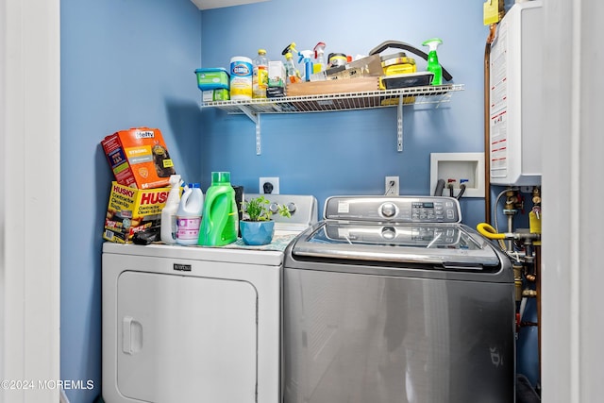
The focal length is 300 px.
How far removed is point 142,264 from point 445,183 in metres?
1.72

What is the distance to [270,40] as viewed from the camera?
2115 mm

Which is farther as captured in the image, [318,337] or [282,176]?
[282,176]

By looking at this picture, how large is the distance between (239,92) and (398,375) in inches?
63.9

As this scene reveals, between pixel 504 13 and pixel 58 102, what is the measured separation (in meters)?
2.00

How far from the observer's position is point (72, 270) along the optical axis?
1283 mm

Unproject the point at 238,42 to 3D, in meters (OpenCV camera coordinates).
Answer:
(-0.46, -1.15, 2.18)

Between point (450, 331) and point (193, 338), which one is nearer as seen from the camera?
point (450, 331)

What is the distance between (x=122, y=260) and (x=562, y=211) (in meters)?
1.53

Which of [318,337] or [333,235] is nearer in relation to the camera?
[318,337]

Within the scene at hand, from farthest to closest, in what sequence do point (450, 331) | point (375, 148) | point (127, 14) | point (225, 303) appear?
point (375, 148) > point (127, 14) > point (225, 303) > point (450, 331)

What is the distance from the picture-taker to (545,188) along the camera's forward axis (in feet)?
1.42

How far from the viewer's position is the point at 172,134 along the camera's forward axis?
194cm

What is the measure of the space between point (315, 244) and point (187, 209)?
1.97 feet

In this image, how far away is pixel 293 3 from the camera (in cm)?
206

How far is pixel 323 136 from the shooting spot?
205 cm

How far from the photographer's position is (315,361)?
1144mm

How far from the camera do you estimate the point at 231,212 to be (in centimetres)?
142

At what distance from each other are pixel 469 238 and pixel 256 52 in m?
1.82

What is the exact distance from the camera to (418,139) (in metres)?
1.91

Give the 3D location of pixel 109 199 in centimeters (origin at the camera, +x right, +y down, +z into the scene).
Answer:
(-91, -1, 144)

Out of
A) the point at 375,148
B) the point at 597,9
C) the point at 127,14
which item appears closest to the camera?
the point at 597,9

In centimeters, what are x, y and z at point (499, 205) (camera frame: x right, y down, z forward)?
(118, 2, 179)
